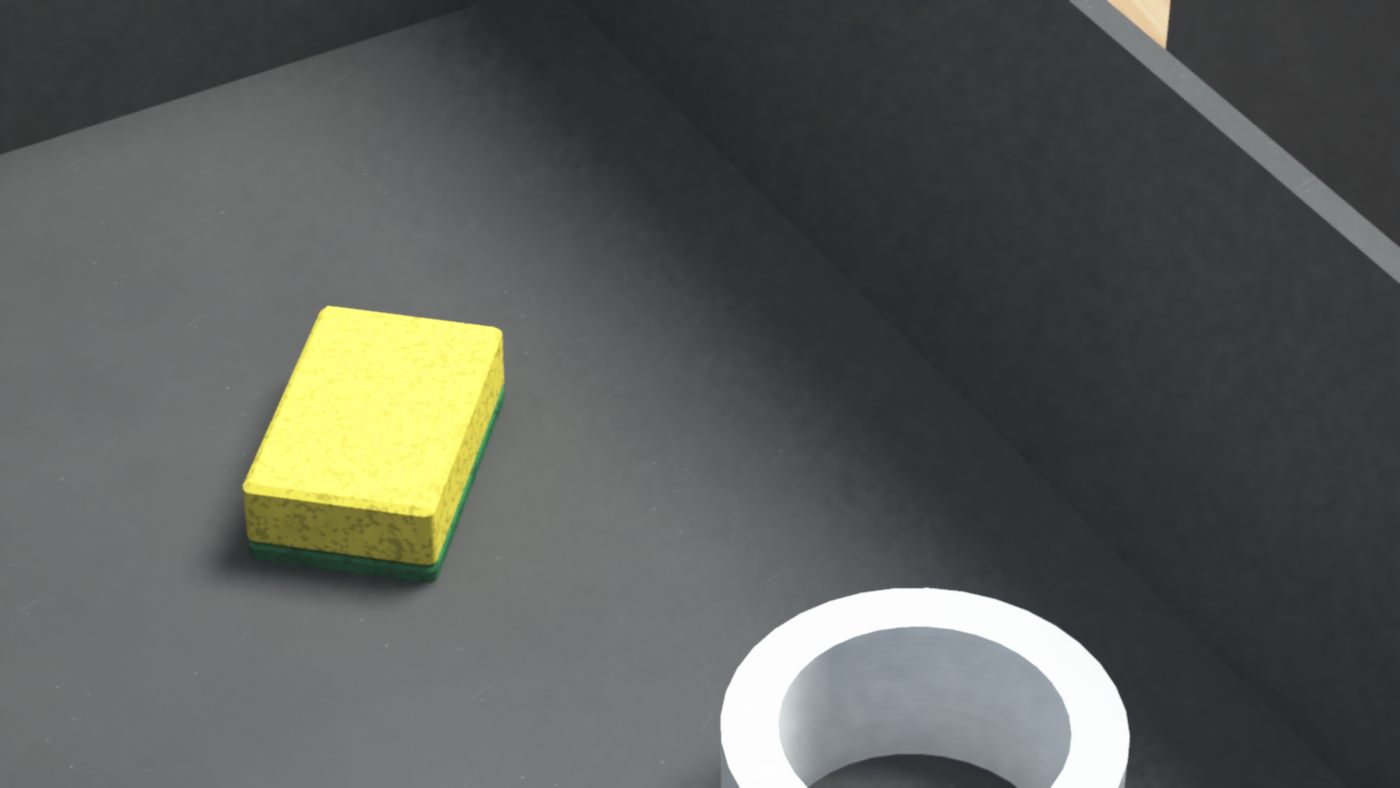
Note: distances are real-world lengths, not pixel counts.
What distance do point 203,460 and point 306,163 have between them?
5.94 inches

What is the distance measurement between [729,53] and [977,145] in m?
0.150

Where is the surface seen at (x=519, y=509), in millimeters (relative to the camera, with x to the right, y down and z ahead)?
(-53, 34, 1116)

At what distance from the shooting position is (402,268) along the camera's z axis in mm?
1205

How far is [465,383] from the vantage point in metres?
1.116

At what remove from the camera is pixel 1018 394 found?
112.4 centimetres

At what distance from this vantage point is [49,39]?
48.63 inches

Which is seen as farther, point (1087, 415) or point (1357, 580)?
point (1087, 415)

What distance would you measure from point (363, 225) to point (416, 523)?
174 millimetres

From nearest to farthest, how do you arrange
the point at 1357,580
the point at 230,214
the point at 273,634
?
1. the point at 1357,580
2. the point at 273,634
3. the point at 230,214

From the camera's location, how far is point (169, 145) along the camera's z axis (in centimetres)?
125.6

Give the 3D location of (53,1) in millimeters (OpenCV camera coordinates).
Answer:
(-209, -127, 1227)

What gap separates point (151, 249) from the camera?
1.212 m

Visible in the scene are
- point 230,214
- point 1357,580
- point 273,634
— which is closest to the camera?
point 1357,580

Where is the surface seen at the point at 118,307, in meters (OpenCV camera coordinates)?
(-0.182, -0.027, 1.189)

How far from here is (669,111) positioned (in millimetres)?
1271

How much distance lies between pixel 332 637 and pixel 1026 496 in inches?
8.26

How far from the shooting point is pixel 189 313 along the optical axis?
1187 mm

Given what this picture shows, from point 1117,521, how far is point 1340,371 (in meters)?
0.143

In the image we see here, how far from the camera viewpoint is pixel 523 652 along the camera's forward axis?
1.070 m

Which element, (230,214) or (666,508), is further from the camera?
(230,214)

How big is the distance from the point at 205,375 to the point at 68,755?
0.165 m

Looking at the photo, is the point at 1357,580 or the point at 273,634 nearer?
the point at 1357,580
